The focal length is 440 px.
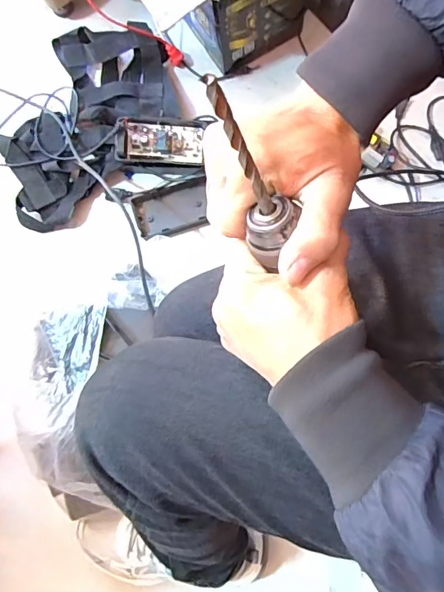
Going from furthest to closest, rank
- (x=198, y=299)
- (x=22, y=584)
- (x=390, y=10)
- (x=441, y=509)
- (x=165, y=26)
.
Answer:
(x=22, y=584)
(x=165, y=26)
(x=198, y=299)
(x=390, y=10)
(x=441, y=509)

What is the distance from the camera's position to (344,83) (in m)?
0.265

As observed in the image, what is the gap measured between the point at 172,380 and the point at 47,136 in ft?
2.192

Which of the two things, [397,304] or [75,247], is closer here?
[397,304]

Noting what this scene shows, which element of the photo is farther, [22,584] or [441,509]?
[22,584]

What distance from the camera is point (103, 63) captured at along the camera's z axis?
0.845 m

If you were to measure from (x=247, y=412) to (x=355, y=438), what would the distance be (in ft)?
0.304

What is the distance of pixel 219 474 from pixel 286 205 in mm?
189

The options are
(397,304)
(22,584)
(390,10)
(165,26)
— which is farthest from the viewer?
(22,584)

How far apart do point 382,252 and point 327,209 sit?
6.31 inches

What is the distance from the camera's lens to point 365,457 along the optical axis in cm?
24.3

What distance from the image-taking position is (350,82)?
0.264 m

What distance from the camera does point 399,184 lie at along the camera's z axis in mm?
800

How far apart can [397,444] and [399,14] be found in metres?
0.250

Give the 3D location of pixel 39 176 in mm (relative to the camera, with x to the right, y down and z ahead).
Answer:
(-326, -218, 814)

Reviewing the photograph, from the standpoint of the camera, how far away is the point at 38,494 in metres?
0.805

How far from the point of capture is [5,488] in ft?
2.636

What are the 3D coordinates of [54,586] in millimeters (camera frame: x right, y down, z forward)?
(-265, 461, 779)

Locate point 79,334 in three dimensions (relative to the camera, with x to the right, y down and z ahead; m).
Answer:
(-0.208, 0.054, 0.682)

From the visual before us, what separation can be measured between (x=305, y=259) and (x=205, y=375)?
0.131 m

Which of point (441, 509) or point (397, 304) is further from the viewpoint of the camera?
point (397, 304)

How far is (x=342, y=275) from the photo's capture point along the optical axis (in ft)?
0.875

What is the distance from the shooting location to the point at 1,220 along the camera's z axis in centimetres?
83.6
